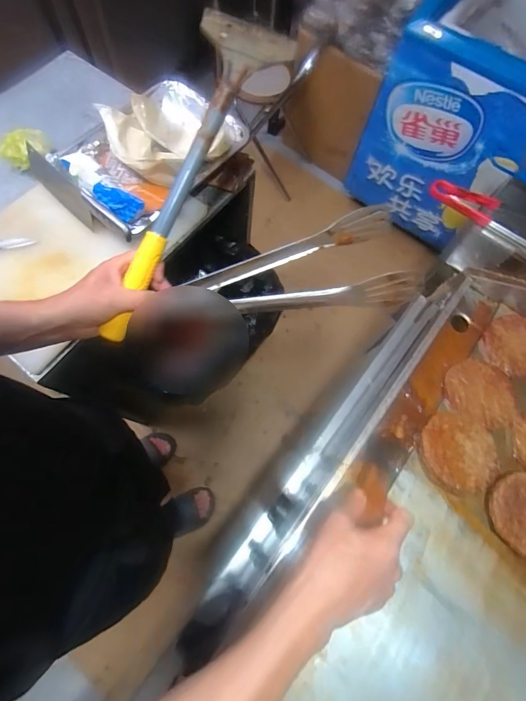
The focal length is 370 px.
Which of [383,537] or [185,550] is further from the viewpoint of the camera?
[185,550]

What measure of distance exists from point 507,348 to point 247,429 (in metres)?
0.98

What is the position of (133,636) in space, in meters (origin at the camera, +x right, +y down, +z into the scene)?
(-0.370, 0.793, 1.131)

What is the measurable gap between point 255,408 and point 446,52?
1.26 meters

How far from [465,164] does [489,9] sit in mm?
493

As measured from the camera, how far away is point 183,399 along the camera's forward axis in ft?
4.44

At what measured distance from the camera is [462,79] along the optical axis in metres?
0.96

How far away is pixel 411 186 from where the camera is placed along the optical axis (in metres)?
1.34

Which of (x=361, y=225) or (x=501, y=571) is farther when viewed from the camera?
(x=361, y=225)

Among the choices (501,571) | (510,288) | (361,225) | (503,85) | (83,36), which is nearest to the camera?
(501,571)

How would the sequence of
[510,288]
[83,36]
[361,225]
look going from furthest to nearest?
[361,225] → [83,36] → [510,288]

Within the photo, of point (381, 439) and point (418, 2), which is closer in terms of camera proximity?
point (381, 439)

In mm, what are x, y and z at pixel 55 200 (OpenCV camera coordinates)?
(-408, -298, 672)

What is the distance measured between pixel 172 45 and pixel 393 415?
136.9 centimetres

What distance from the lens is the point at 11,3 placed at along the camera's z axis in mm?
965

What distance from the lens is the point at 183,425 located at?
4.497ft

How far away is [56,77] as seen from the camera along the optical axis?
0.77m

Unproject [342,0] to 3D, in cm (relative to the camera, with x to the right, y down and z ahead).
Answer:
(26.1, -116.5, 109.3)

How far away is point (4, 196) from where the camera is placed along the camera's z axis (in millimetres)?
669

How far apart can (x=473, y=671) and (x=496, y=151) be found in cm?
121.8

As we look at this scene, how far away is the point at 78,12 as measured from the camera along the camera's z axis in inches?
40.81

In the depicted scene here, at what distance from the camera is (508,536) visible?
0.47 metres

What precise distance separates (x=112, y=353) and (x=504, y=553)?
0.90 meters
